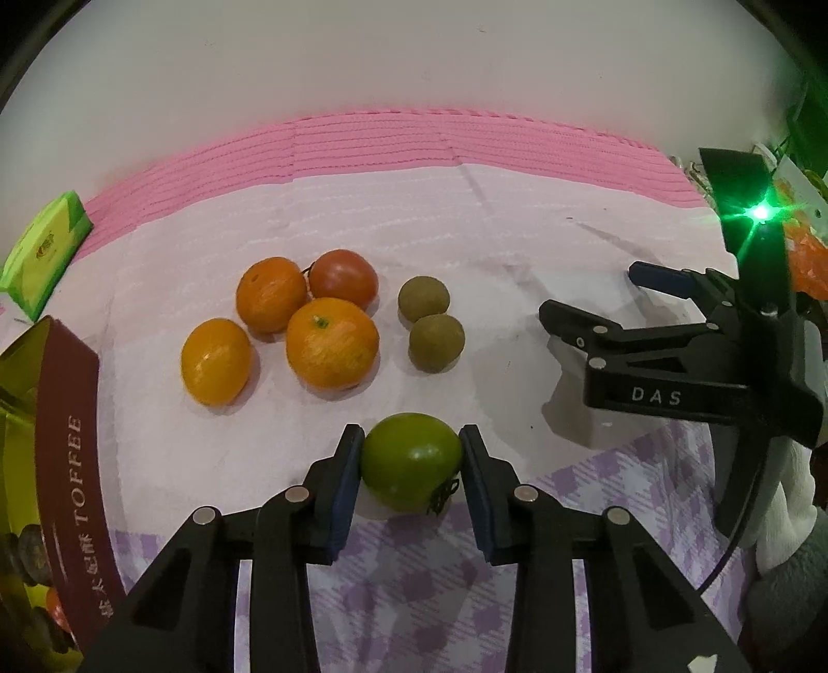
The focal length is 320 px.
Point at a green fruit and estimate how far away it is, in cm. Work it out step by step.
Location: (412, 454)
Edge pixels: (372, 428), (441, 486)
Size in the image = sqrt((441 - 372)**2 + (486 - 428)**2) = 90 px
Actual size ~ 3.2 cm
Depth = focal length * actual size / size in the image = 320 * 3.2 / 90 = 11.4 cm
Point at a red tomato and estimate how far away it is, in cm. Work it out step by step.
Location: (340, 274)
Edge pixels: (310, 268), (378, 285)
Size in the image = sqrt((378 - 310)**2 + (285 - 268)**2) = 70 px
Actual size ~ 3.7 cm
Depth = focal length * actual size / size in the image = 320 * 3.7 / 70 = 16.9 cm
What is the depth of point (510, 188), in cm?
26.2
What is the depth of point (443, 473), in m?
0.106
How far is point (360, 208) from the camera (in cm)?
22.2
